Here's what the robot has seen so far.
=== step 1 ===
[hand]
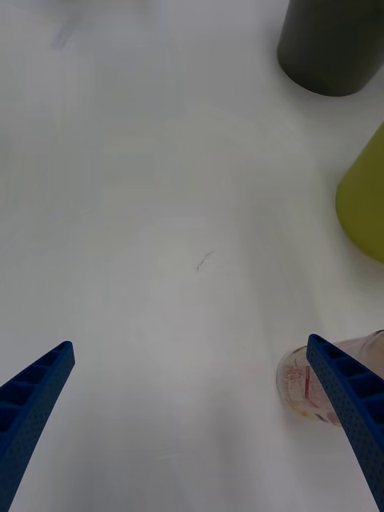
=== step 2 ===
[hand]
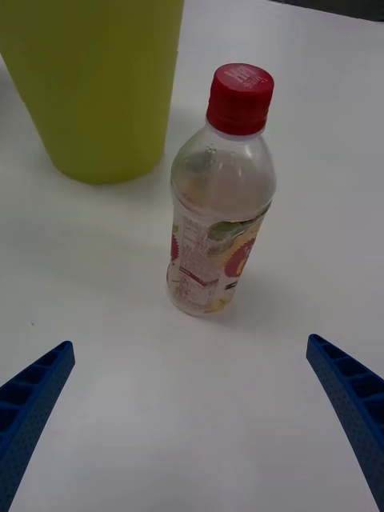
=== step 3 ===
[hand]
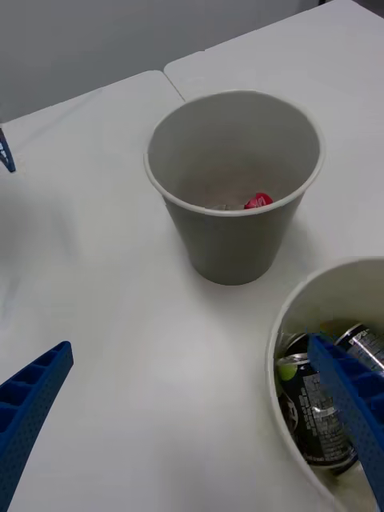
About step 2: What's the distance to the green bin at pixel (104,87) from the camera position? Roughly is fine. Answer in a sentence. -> The green bin at pixel (104,87) lies at roughly 28 cm from the camera.
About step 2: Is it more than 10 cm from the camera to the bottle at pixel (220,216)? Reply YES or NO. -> YES
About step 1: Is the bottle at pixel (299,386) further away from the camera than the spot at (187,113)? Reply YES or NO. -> NO
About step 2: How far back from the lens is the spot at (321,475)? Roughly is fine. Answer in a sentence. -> The range from the camera to the spot at (321,475) is 22 cm.
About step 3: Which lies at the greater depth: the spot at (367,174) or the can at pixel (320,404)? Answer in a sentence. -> Depth comparison of the spot at (367,174) and the can at pixel (320,404): the farther is the spot at (367,174).
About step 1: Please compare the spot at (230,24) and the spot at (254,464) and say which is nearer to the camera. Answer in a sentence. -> Between the spot at (230,24) and the spot at (254,464), the lens is nearest to the spot at (254,464).
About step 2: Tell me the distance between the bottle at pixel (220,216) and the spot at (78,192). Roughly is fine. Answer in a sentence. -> As the crow flies, the bottle at pixel (220,216) to the spot at (78,192) is 24 cm.
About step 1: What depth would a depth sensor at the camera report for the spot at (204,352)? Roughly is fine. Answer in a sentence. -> The distance from the camera to the spot at (204,352) is 31 cm.
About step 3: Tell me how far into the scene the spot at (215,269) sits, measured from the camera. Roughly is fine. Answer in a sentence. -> The z-distance from the camera to the spot at (215,269) is 47 cm.
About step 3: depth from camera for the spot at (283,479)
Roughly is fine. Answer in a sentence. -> The range from the camera to the spot at (283,479) is 38 cm.
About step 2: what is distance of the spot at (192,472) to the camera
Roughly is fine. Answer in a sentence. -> The estimated depth of the spot at (192,472) from the camera is 22 cm.
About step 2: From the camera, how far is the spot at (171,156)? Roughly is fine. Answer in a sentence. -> The spot at (171,156) appears at a camera distance of 42 cm.
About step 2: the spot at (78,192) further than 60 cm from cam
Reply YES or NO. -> NO
